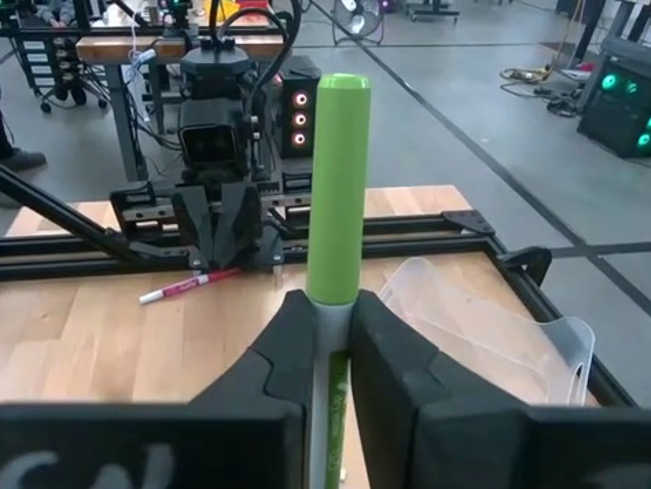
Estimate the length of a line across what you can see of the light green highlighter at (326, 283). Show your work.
Actual size ≈ 1.1 cm
Opposite edges: (308, 283), (357, 285)
Size in pixels = √((357 − 308)² + (285 − 283)²) = 49 px
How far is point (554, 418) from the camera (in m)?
0.035
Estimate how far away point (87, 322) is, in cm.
53.8
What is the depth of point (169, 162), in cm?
224.4
